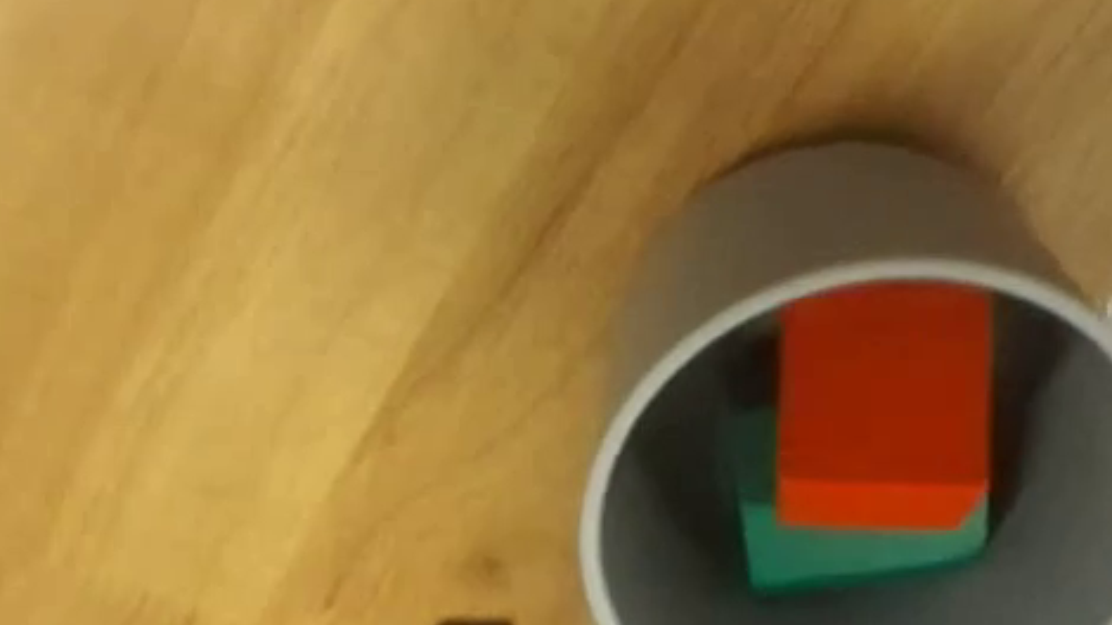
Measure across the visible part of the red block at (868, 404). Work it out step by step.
Physical span ≈ 2.9 cm
Opposite edges: (777, 403), (990, 407)
Span in pixels = √((990 − 777)² + (407 − 403)²) = 213 px
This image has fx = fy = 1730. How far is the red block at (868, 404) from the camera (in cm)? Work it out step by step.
Distance from the camera = focal length × physical span / span in pixels = 1730 × 2.9 / 213 = 23.6 cm
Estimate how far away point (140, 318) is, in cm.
28.9
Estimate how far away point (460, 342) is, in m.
0.294
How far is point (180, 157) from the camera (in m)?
0.273
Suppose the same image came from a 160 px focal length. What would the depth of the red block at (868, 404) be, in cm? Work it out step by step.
Distance from the camera = focal length × physical span / span in pixels = 160 × 2.9 / 213 = 2.2 cm
